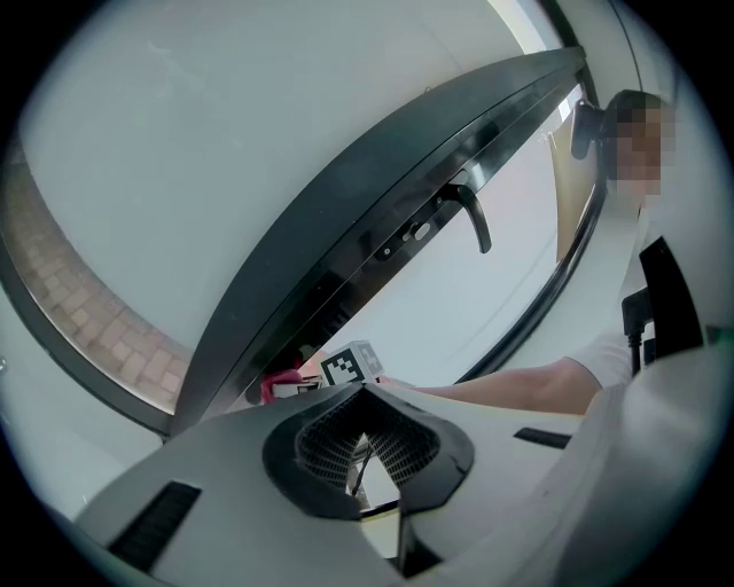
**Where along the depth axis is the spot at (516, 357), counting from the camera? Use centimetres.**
69.9

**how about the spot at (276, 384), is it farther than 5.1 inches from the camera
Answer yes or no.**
yes

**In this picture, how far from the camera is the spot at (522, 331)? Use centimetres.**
69.7

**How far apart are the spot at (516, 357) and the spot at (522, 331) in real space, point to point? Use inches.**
5.3

